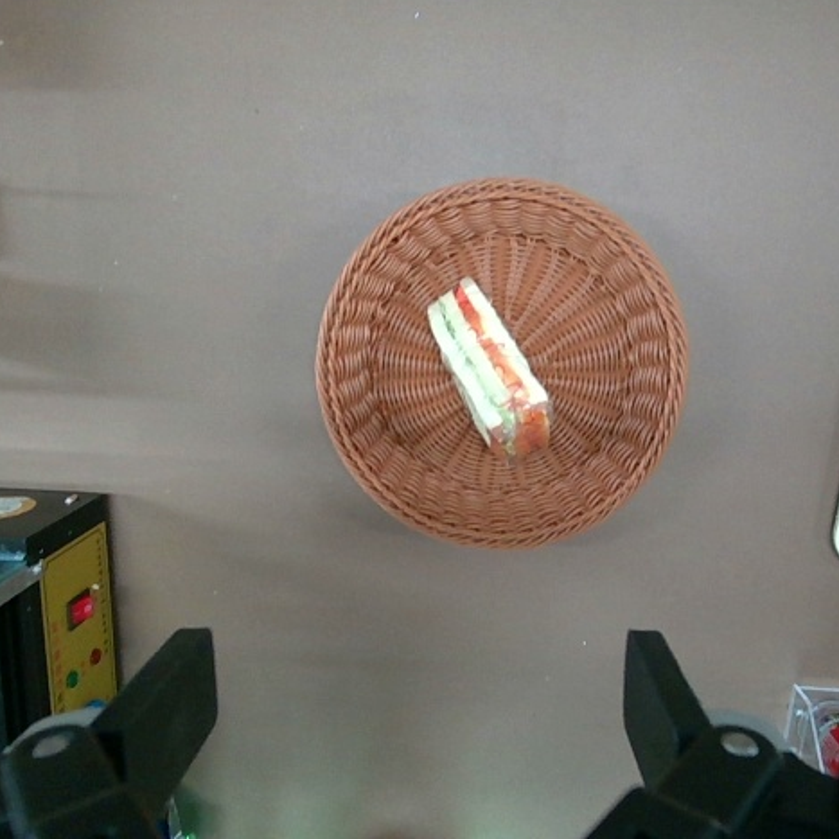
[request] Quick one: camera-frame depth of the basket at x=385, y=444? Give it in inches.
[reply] Roughly 23.5 in.
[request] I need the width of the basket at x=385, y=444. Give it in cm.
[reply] Roughly 29.3 cm.
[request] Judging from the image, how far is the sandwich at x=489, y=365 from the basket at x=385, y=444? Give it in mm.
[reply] Roughly 139 mm.
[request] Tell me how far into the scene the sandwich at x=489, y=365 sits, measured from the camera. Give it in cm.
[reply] Roughly 50.7 cm.
